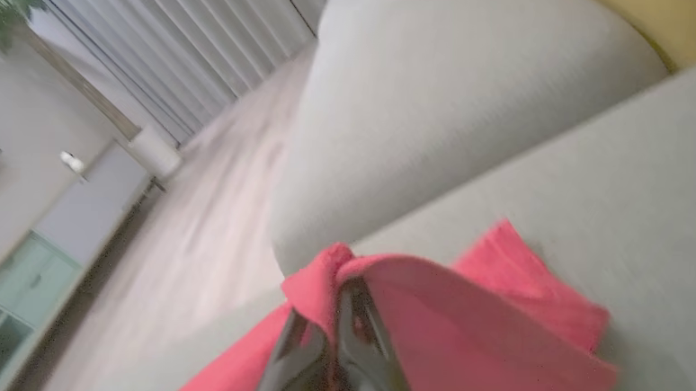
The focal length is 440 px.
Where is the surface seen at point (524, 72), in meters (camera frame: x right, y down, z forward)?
(0.209, -0.144, 0.556)

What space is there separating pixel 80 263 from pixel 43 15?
2.296 m

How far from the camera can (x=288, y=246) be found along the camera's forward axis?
0.670 m

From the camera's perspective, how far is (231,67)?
12.727 feet

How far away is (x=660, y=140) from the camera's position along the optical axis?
0.313 meters

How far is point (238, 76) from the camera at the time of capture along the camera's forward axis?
391.1 cm

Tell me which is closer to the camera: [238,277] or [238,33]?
[238,277]

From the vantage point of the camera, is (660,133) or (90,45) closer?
(660,133)

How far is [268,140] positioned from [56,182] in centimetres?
159.2

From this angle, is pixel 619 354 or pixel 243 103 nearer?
pixel 619 354

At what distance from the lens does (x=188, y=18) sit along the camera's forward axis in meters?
3.665

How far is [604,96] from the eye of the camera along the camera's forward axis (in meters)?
0.521

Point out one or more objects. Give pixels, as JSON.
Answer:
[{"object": "jersey", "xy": [472, 363]}]

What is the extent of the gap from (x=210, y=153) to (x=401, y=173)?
2784 millimetres

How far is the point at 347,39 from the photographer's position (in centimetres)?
114.2

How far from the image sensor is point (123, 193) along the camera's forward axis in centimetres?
285.9

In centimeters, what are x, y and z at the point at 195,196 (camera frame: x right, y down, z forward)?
(-89.0, 0.6, 257.0)

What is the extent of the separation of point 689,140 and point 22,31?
12.542 ft
